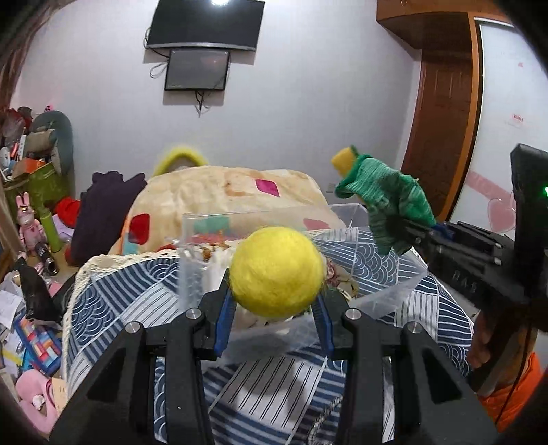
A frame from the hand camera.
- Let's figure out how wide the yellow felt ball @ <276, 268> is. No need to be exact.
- 5 centimeters
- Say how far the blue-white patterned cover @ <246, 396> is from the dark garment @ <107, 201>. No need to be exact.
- 66 centimeters
